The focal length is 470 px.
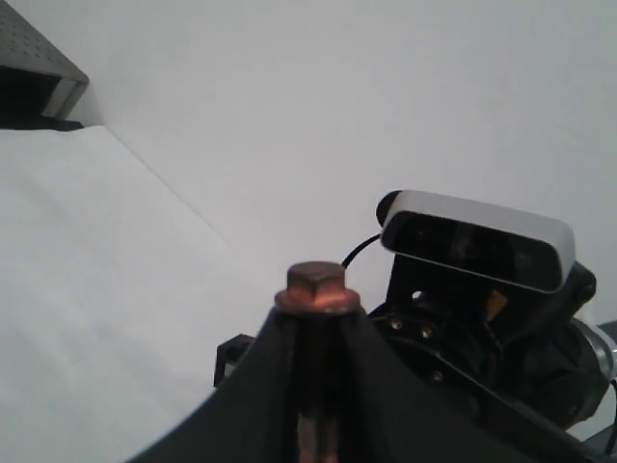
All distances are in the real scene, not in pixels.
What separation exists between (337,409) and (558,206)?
667mm

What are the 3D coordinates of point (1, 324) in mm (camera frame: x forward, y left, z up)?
(378, 242, -89)

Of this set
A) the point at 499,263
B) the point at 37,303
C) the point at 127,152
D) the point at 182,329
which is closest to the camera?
the point at 499,263

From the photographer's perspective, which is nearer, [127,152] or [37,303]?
[37,303]

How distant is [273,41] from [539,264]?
61.0 cm

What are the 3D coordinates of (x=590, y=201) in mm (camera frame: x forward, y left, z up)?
(669, -392, 14)

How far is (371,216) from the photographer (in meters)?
0.731

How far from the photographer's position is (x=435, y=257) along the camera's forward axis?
0.204 m

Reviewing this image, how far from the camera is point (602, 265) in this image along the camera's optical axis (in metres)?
0.680

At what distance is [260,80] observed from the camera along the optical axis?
2.389 ft

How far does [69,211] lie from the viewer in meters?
0.556

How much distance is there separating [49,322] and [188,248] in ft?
0.910

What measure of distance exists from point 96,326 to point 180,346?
0.301 feet

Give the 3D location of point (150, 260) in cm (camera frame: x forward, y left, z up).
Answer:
(59.2, 19.6, -6.2)

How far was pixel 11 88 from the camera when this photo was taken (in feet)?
2.162

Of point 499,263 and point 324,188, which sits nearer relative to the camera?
point 499,263

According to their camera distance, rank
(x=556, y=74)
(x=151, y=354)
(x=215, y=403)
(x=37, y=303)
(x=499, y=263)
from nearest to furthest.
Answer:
(x=215, y=403)
(x=499, y=263)
(x=37, y=303)
(x=151, y=354)
(x=556, y=74)

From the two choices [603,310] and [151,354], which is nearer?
[151,354]

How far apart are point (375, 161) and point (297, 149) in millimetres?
122

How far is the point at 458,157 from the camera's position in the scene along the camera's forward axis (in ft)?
2.266

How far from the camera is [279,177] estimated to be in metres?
0.751

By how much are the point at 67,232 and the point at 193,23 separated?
1.262 ft

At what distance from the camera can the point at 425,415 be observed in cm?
7.1
